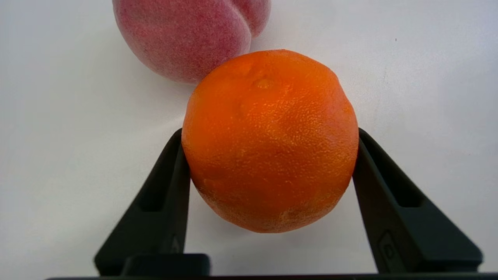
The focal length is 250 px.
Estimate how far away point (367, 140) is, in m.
0.105
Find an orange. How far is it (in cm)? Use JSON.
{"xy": [270, 131], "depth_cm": 7.7}
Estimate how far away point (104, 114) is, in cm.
15.5
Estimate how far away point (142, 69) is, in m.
0.157
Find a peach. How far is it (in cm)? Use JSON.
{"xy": [184, 34], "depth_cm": 9.8}
